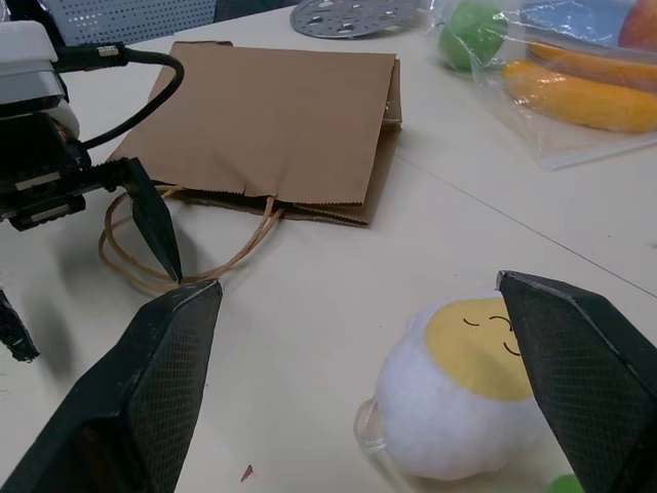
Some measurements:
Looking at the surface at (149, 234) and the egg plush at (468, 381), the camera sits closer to the egg plush at (468, 381).
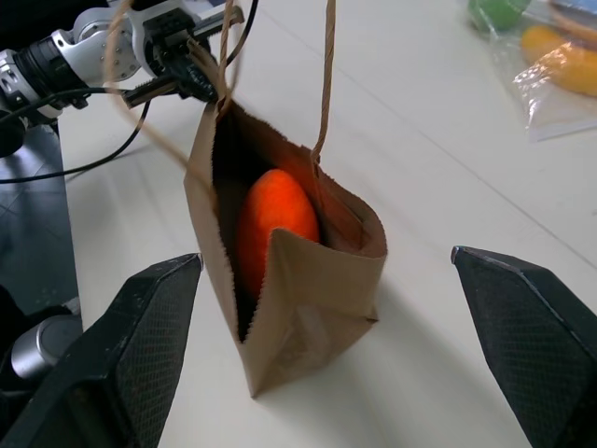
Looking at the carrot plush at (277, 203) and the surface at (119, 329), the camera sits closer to the surface at (119, 329).
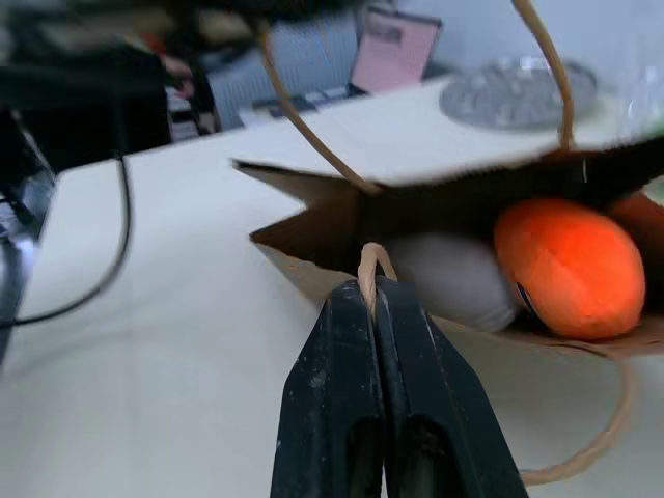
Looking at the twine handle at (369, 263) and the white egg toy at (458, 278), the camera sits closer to the twine handle.
